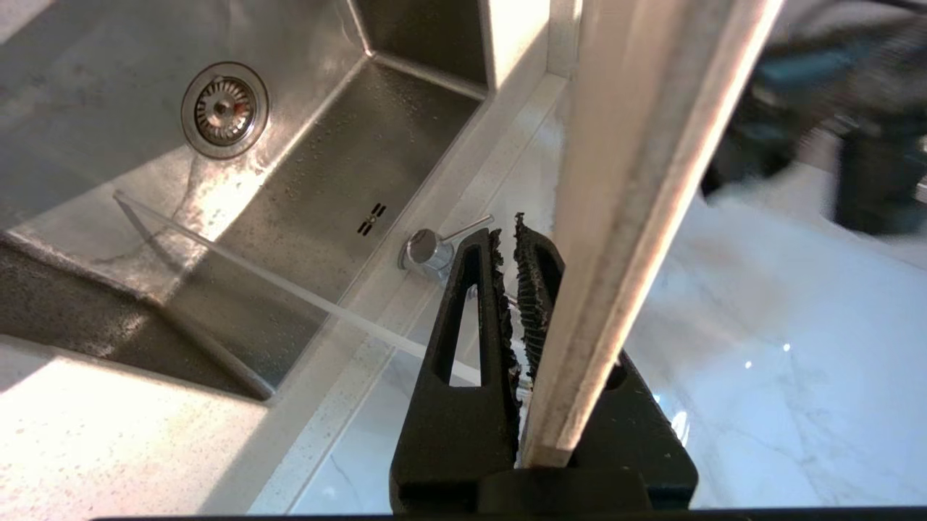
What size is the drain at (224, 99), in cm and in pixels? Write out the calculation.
True size: about 11.3 cm
Edges: (224, 62), (224, 158)
Apparent size = 158 - 62 = 96 px
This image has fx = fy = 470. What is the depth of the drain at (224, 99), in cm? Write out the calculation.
Depth = focal length * true size / apparent size = 470 * 11.3 / 96 = 55.3 cm
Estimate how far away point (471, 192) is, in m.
0.70
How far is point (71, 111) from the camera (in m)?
0.42
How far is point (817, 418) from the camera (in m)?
0.55
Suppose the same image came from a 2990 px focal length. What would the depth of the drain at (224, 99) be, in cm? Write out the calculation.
Depth = focal length * true size / apparent size = 2990 * 11.3 / 96 = 351.9 cm
